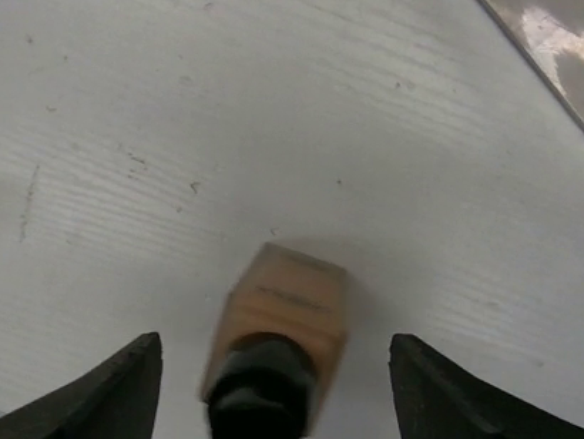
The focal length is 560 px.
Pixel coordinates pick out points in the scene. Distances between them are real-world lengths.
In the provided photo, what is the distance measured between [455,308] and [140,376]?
11.5cm

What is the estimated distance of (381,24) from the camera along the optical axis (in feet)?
0.60

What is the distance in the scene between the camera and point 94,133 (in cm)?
19.7

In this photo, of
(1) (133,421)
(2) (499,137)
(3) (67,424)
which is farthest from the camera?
(2) (499,137)

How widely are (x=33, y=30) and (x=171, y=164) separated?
6.5cm

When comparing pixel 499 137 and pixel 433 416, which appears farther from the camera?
pixel 499 137

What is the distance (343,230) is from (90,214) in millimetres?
91

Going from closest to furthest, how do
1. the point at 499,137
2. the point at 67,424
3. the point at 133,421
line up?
the point at 67,424
the point at 133,421
the point at 499,137

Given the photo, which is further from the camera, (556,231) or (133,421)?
(556,231)

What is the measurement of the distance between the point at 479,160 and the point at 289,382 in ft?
0.34

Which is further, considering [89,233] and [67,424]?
[89,233]

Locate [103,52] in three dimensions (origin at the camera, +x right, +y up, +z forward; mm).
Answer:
(-64, 56, 192)

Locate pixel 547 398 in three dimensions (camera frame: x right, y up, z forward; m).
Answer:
(0.091, -0.063, 0.195)

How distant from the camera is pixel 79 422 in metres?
0.09

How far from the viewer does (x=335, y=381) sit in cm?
20.2

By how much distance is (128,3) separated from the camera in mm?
189

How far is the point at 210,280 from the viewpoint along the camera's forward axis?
0.20m

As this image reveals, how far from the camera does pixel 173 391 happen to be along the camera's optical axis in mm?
209

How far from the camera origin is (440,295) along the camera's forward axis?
194 millimetres

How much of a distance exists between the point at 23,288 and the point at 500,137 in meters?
0.18

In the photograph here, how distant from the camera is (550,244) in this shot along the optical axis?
18.8 centimetres

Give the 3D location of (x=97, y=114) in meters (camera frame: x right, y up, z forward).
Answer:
(-0.067, 0.036, 0.196)

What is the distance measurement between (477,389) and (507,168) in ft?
0.35
